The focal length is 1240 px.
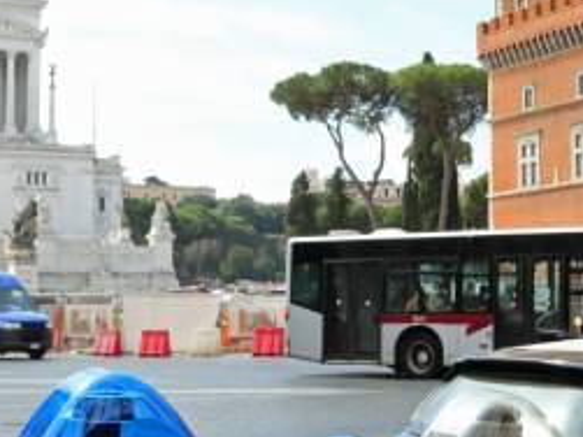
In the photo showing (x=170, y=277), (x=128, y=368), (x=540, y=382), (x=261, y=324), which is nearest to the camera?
(x=540, y=382)

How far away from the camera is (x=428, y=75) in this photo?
188 ft

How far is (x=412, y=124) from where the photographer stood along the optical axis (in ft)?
193

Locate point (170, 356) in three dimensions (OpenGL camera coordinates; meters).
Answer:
(-2.68, -3.11, -28.55)

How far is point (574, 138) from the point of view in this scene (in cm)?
4090

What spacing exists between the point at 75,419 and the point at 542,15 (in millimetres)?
41500

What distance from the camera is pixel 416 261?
19.7m

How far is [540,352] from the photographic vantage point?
4755 mm

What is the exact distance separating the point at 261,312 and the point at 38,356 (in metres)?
6.27

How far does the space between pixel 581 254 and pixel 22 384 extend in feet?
27.8

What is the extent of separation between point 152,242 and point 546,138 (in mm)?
36600

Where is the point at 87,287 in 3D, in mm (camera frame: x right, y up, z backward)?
(-10577, -3559, -66673)

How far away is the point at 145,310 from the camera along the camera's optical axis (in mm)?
29806

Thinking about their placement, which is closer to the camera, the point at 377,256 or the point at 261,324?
the point at 377,256

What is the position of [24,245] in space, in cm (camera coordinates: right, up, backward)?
(-1076, -106, -5210)

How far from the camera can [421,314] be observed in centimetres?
1977

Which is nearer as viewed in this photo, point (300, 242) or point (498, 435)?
point (498, 435)

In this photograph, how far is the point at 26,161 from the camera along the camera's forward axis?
81.3 metres

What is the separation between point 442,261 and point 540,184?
24302mm

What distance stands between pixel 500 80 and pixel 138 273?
1277 inches

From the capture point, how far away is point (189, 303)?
29.8 m

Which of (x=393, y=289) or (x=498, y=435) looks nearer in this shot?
(x=498, y=435)

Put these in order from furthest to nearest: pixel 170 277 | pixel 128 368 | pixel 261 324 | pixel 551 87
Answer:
pixel 170 277 > pixel 551 87 > pixel 261 324 > pixel 128 368
